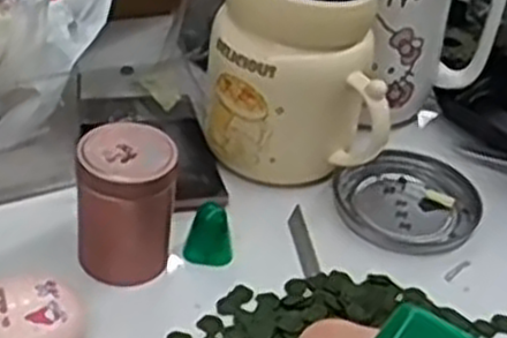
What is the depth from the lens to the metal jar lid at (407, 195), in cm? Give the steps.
Edges: (332, 183), (481, 219)
True span across the line of sight ≈ 8.4 cm
Apparent span = √((481 - 332)² + (219 - 183)²) = 153 px
Focal length ≈ 900 px
Depth = focal length · true span / apparent span = 900 · 8.4 / 153 = 49.4 cm
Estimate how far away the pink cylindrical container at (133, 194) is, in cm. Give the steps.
Edges: (127, 121), (127, 287)
True span across the line of sight ≈ 7.8 cm
Apparent span = 287 - 121 = 166 px
Depth = focal length · true span / apparent span = 900 · 7.8 / 166 = 42.3 cm
